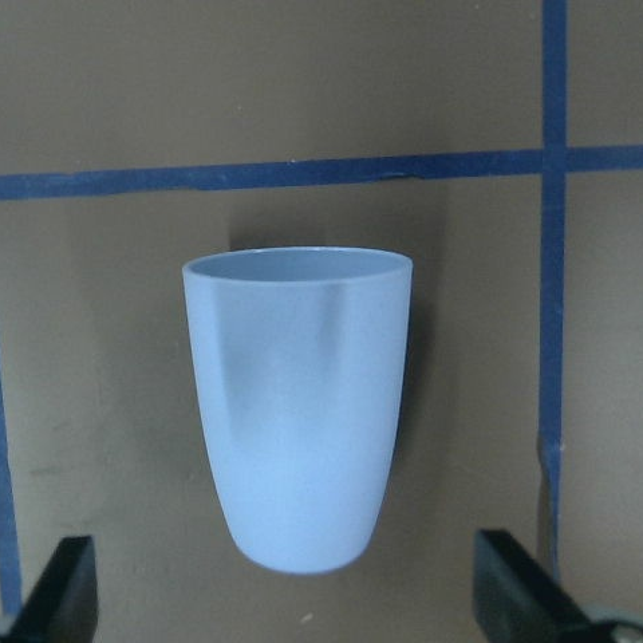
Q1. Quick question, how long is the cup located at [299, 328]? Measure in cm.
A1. It's 12.1cm long.

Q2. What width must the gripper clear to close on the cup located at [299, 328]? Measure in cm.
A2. Roughly 6.7cm.

